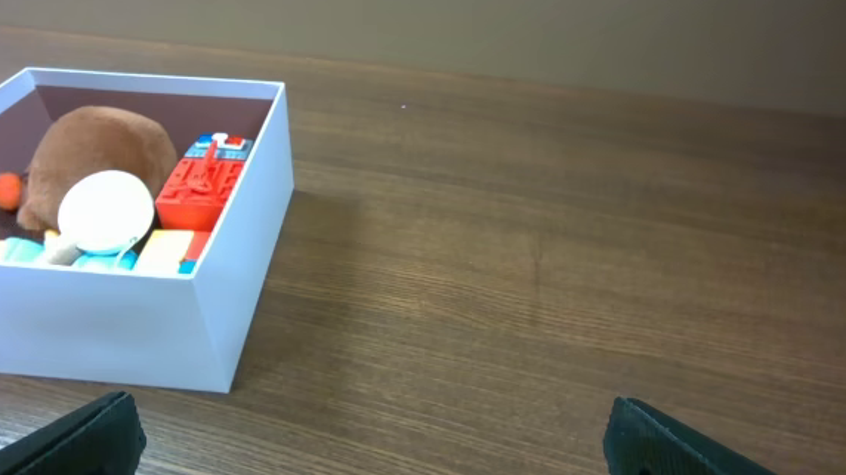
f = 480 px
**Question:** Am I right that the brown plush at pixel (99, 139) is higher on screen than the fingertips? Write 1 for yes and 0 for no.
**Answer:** 1.

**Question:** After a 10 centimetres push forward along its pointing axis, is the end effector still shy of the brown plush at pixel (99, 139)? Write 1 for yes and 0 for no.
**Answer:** 1

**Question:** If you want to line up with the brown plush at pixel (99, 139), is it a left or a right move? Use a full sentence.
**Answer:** In this image, the brown plush at pixel (99, 139) sits on the gripper's left.

